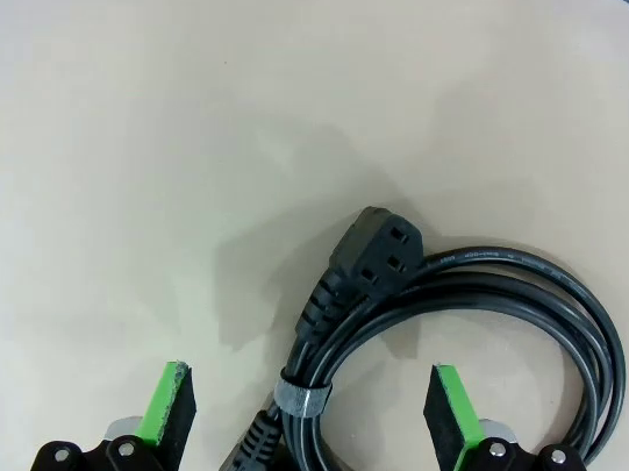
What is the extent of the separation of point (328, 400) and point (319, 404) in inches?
0.74

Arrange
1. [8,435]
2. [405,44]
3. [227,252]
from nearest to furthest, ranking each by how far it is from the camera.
[405,44] → [227,252] → [8,435]

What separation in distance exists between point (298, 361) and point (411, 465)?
0.083 metres

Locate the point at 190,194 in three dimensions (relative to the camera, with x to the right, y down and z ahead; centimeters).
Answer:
(-4.7, -1.6, 15.4)

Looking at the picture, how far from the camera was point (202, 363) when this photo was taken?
0.168 metres

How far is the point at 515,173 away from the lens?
0.469ft

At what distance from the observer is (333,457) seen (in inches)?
6.83

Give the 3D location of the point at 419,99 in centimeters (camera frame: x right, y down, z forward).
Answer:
(3.7, -4.8, 14.1)

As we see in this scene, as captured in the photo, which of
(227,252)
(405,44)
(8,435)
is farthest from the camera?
(8,435)

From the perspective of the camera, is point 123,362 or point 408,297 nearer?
point 408,297

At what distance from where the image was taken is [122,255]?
6.35 inches

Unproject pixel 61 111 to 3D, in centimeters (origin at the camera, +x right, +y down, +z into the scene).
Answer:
(-10.7, -5.4, 15.1)

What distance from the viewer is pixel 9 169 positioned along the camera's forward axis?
6.21 inches

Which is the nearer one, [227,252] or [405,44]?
[405,44]

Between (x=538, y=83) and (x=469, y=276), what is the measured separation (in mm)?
78

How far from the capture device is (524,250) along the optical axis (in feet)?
0.486

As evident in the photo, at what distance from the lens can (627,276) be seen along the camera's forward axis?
14.6 centimetres

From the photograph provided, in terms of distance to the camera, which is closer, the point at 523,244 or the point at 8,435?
the point at 523,244

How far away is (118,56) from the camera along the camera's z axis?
0.474 feet

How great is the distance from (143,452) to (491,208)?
0.447 feet

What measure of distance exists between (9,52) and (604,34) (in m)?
0.259

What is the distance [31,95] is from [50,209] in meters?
0.053

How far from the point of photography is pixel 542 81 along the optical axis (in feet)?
0.442
